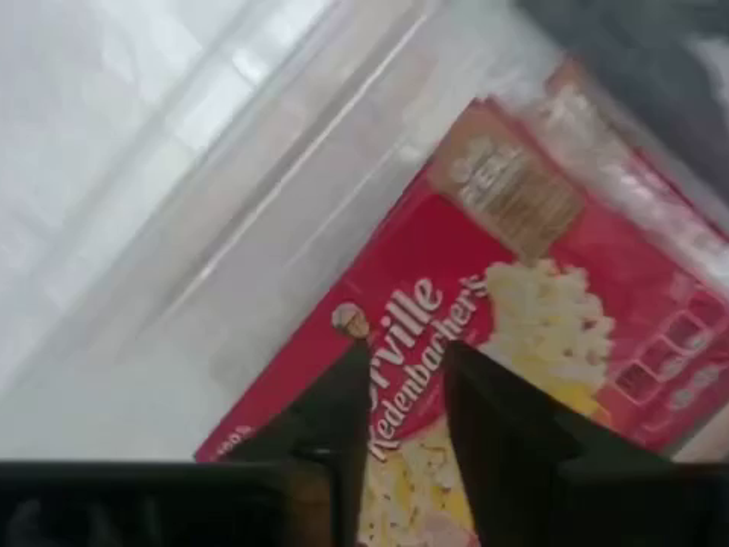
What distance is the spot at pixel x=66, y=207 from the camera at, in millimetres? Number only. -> 225
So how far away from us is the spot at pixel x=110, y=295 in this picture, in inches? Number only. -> 9.1
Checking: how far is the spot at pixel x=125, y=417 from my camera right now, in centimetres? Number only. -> 23.8
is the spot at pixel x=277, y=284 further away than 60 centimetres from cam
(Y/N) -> N
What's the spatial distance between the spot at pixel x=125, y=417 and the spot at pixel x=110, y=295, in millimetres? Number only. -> 61
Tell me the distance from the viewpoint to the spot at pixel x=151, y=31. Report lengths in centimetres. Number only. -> 21.5
